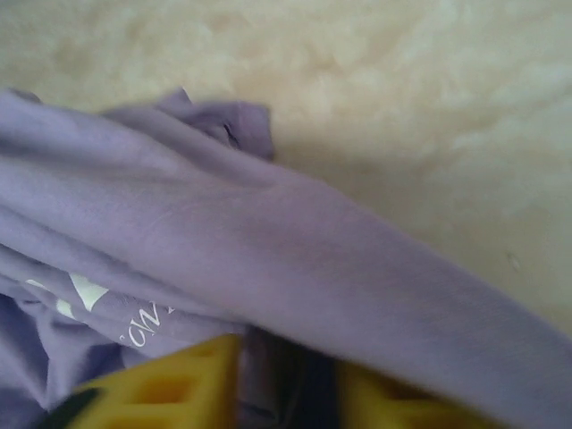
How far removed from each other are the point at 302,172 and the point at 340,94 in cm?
6.3

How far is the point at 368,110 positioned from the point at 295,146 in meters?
0.053

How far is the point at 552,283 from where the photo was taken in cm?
15.1

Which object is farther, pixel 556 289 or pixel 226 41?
pixel 226 41

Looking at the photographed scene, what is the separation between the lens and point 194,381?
6.8 centimetres

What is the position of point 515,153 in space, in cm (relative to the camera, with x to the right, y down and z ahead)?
(11.8, -3.3, 17.9)

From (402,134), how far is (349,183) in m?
0.043

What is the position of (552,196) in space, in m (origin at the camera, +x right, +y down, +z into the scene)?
(0.126, -0.010, 0.164)

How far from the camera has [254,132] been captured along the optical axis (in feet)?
0.830

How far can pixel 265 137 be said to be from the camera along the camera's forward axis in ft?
0.818

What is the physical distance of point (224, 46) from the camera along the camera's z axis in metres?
0.317

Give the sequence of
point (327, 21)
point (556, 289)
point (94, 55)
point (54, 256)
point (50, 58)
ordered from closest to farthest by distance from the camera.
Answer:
point (54, 256) < point (556, 289) < point (327, 21) < point (94, 55) < point (50, 58)

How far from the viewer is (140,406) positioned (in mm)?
61

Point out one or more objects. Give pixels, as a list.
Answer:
- t-shirt [268, 232]

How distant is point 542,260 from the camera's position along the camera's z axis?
0.156 meters

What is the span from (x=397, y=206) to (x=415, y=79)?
0.291ft

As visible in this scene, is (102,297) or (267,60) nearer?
(102,297)

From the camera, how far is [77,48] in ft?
1.458
